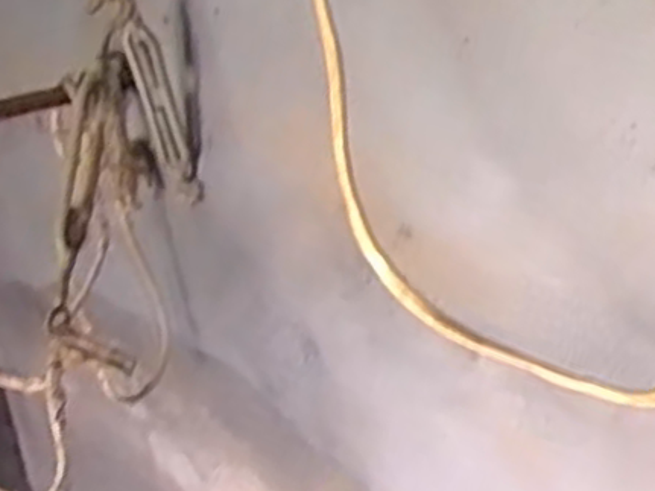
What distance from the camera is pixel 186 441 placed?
4.296 feet

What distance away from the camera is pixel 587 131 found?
0.581 m

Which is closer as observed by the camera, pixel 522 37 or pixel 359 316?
pixel 522 37

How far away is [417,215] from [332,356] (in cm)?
23.2

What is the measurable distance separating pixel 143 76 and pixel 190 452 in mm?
603

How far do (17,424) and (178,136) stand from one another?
112.4cm

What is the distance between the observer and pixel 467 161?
68.5 centimetres

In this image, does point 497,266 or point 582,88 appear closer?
point 582,88

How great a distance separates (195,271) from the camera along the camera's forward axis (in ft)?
3.517

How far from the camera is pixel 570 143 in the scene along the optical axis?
59.9 cm

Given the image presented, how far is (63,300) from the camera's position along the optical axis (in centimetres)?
90.6

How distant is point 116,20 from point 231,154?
175 millimetres

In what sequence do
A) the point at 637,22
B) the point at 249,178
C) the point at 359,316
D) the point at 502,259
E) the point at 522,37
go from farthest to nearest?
the point at 249,178, the point at 359,316, the point at 502,259, the point at 522,37, the point at 637,22

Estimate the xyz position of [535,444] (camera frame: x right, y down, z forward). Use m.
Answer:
(0.156, 0.149, 0.708)

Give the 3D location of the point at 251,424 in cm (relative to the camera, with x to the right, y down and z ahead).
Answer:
(-8.8, 20.9, 112.1)

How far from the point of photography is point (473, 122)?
665 millimetres

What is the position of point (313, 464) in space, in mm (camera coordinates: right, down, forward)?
(-14, 238, 1044)

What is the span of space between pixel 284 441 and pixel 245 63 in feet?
1.446

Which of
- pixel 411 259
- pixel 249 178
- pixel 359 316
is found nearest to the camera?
pixel 411 259

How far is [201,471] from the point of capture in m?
1.275

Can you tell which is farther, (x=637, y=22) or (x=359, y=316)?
(x=359, y=316)

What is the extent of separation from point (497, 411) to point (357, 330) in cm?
16.8

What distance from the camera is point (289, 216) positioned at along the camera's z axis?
89.6 cm
